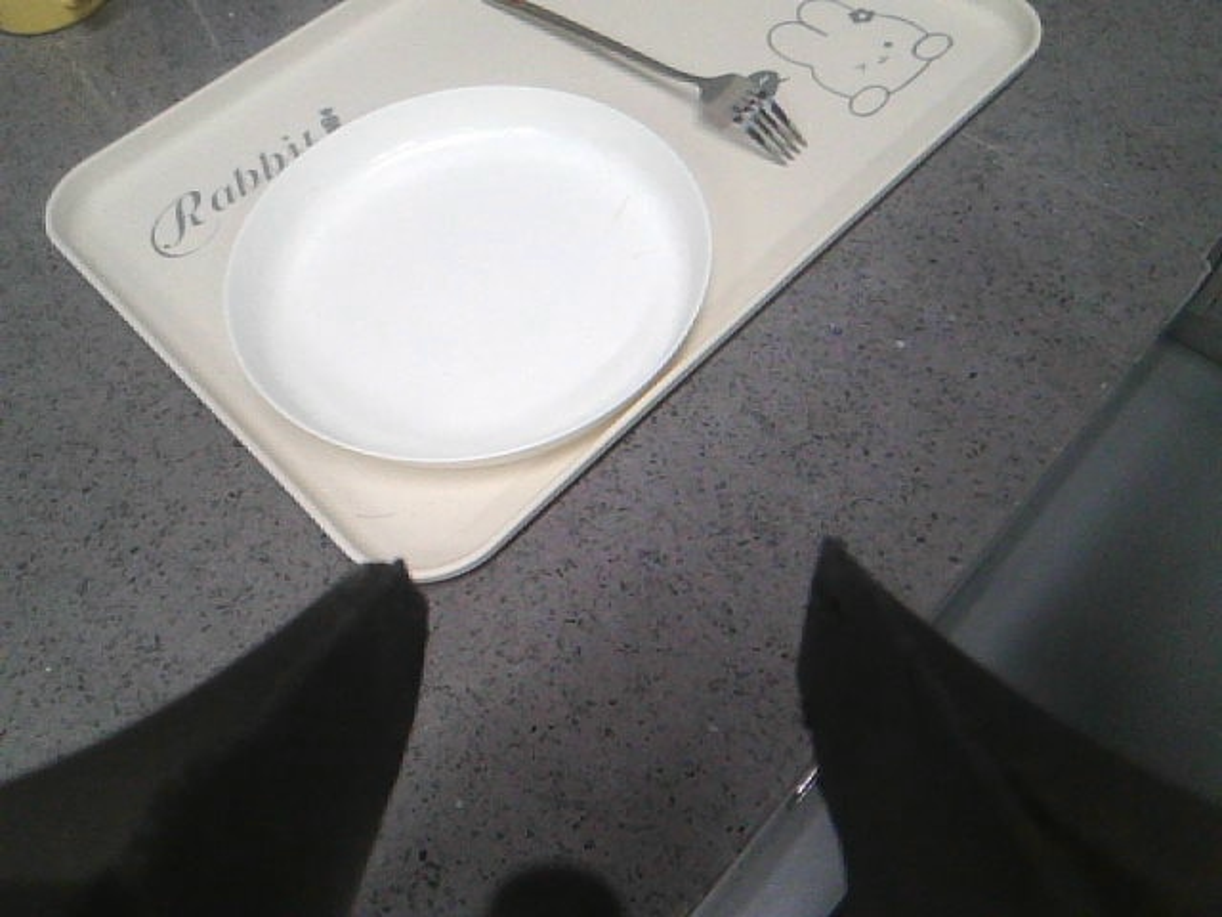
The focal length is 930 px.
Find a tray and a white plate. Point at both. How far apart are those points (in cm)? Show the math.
Tray: at (146, 218), depth ≈ 40.4 cm
White plate: at (472, 272), depth ≈ 37.1 cm
Difference across the image ≈ 14.7 cm
Depth difference = 40.4 − 37.1 = 3.3 cm
Straight-line distance = √(difference across the image² + depth difference²) = √(14.7² + 3.3²) = 15.1 cm
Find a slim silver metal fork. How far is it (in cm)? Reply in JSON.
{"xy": [739, 104], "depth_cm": 40.0}
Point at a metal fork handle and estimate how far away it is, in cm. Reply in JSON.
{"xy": [676, 75], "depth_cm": 42.1}
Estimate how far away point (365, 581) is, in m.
0.108
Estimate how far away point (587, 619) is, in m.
0.298
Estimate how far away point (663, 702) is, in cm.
28.2
